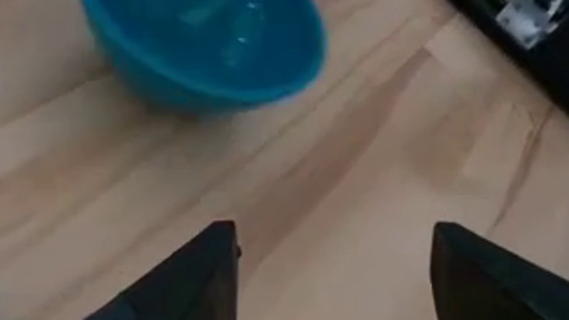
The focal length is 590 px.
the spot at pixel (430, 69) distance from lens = 53.7 centimetres
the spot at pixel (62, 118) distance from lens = 31.5 centimetres
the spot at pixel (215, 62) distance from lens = 36.1 centimetres
